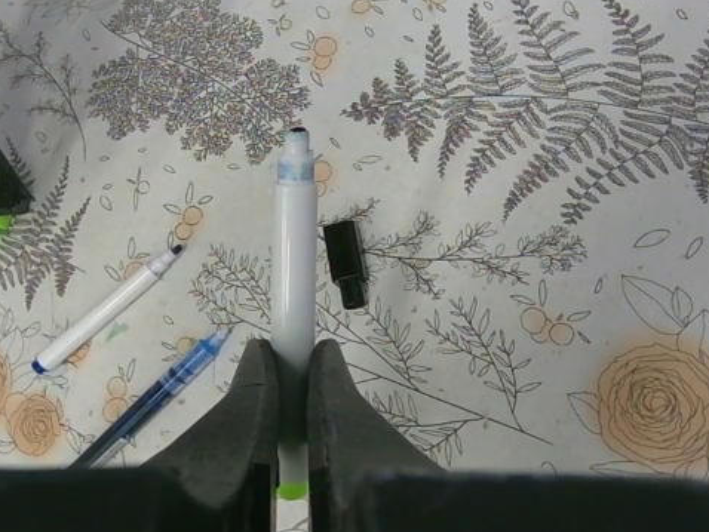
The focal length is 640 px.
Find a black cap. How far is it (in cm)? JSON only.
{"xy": [346, 261], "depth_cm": 24.8}
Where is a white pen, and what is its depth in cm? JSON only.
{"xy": [132, 289], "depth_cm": 28.4}
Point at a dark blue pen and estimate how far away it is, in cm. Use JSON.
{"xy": [175, 378], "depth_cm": 26.3}
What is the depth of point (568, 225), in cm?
23.5
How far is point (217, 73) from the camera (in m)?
0.30
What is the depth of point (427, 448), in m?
0.23
